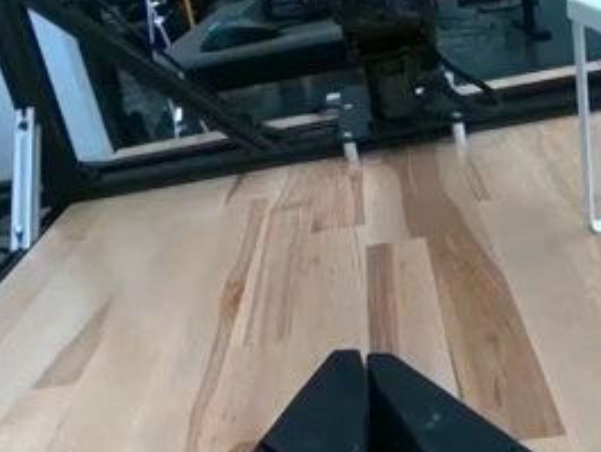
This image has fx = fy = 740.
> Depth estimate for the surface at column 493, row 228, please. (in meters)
0.537
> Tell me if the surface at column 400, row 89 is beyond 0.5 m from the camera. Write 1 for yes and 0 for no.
1
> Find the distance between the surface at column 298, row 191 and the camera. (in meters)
0.689
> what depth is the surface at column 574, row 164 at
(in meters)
0.613
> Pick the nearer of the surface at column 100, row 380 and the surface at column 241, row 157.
surface at column 100, row 380
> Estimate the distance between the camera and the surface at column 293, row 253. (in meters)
0.565
